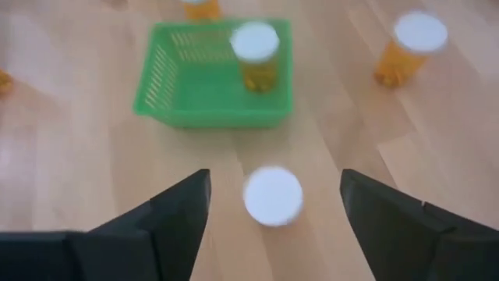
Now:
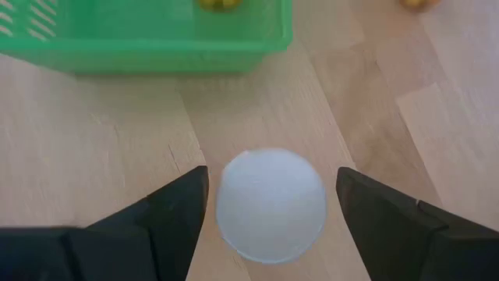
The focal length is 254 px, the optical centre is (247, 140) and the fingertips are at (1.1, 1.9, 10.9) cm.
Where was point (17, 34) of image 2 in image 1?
[156, 107]
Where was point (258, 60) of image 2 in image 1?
[278, 120]
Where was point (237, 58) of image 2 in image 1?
[264, 119]
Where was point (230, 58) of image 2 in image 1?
[260, 119]
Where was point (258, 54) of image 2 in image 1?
[277, 116]
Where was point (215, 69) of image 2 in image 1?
[254, 125]
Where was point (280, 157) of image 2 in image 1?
[278, 174]
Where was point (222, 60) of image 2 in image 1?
[256, 120]
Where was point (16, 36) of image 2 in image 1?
[155, 108]
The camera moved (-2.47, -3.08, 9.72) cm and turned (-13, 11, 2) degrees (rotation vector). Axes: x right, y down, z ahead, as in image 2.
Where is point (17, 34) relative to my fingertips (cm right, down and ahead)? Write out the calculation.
Match in image 1: (156, 107)
Lens distortion: small
Corrected for the turn = (156, 107) rotated by (13, -11, -2) degrees = (86, 44)
Parallax in x = 86 - 17 = 69 px
Pixels from centre = 86 - 247 = -161 px
Depth = (focal length * move right - pixels from centre * move ahead) / parallax = (254 * (-2.47) - (-161) * 9.72) / 69 = (-627.38 - (-1564.92)) / 69 = 937.54 / 69 = 13.6 cm
Right of the camera ≈ -12.5 cm
Down from the camera ≈ -5.7 cm
Offset = (right, down, depth) - fingertips = (-12.5, -5.7, 13.6) - (1.1, 1.9, 10.9) = (-13.6, -7.6, 2.7) cm
Between the fingers? no
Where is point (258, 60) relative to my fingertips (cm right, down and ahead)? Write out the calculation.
Match in image 1: (278, 120)
Lens distortion: small
Corrected for the turn = (278, 120) rotated by (13, -11, -2) degrees = (227, 60)
Parallax in x = 227 - 258 = -31 px
Pixels from centre = 227 - 247 = -20 px
Depth = (focal length * move right - pixels from centre * move ahead) / parallax = (254 * (-2.47) - (-20) * 9.72) / (-31) = (-627.38 - (-194.4)) / (-31) = -432.98 / (-31) = 14.0 cm
Right of the camera = (x - centre x) * depth / focal length = (258 - 247) * 14.0 / 254 = 0.6 cm
Down from the camera = (y - centre y) * depth / focal length = (60 - 140) * 14.0 / 254 = -4.4 cm
Offset = (right, down, depth) - fingertips = (0.6, -4.4, 14.0) - (1.1, 1.9, 10.9) = (-0.5, -6.3, 3.1) cm
Between the fingers? no
